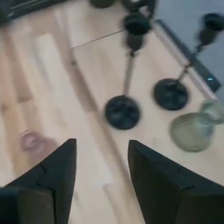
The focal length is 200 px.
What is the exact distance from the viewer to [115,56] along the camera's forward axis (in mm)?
450

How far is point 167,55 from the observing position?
1.493 ft

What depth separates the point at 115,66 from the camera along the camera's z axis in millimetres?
437

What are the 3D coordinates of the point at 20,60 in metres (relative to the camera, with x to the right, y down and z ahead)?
(-0.238, -0.134, 0.498)

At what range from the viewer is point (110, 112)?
0.38m

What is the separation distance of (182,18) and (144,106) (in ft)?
5.62

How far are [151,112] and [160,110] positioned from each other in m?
0.02

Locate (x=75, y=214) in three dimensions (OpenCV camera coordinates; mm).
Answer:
(-65, 182, 351)

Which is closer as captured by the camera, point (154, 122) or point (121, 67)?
point (154, 122)

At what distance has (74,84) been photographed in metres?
0.47

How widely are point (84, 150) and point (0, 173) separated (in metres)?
0.17

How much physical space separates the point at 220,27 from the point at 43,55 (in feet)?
1.30

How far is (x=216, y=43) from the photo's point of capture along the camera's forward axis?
1.70 meters

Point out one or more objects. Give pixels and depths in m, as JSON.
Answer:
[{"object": "black holders", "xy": [123, 112], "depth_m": 0.378}]

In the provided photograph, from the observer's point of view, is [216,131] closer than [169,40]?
Yes

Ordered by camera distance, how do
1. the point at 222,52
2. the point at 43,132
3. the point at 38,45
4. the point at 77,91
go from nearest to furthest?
the point at 43,132 < the point at 77,91 < the point at 38,45 < the point at 222,52

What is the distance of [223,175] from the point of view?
1.145 feet

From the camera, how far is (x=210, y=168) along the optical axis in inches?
13.91
